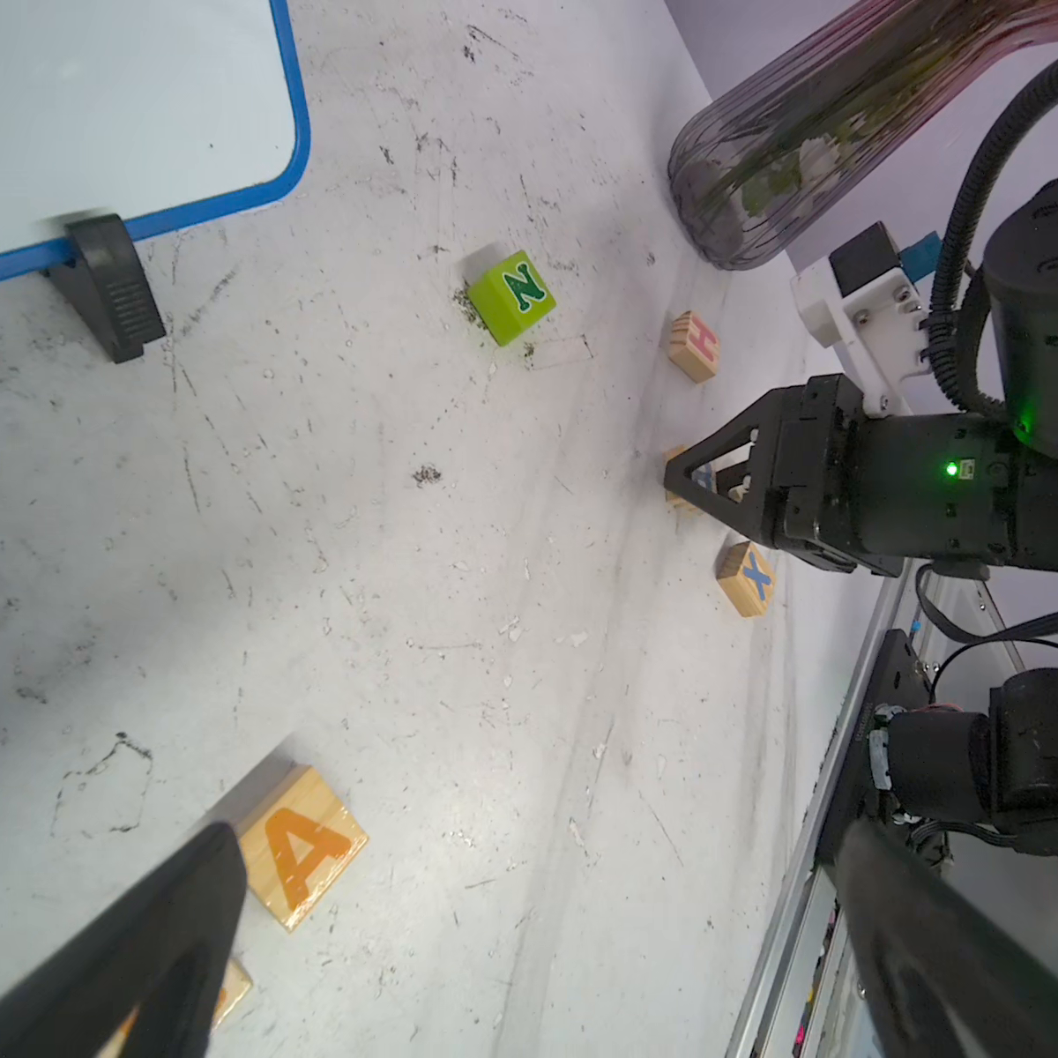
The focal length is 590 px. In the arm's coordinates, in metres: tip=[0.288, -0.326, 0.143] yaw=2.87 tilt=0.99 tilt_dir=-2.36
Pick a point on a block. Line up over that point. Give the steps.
Block: pixel (513, 299)
Spot straight below the gripper: (326, 809)
Gap right in the picture ~ 0.056 m
Gap up in the picture ~ 0.195 m
Picture right, in the arm's axes = (cos(yaw), sin(yaw)) = (cos(2.87), sin(2.87)) = (-0.963, 0.268)
Picture up, in the arm's axes = (-sin(yaw), cos(yaw)) = (-0.268, -0.963)
Move = gap right * picture right + gap up * picture up = 0.056 * (-0.963, 0.268) + 0.195 * (-0.268, -0.963) = (-0.106, -0.173) m
Target = tip + move = (0.288, -0.326) + (-0.106, -0.173) = (0.182, -0.499) m
Length of the move = sqrt((-0.106)**2 + (-0.173)**2) = 0.203 m
Lined up before the move (within 0.02 m)? 0.203 >= 0.02, so no
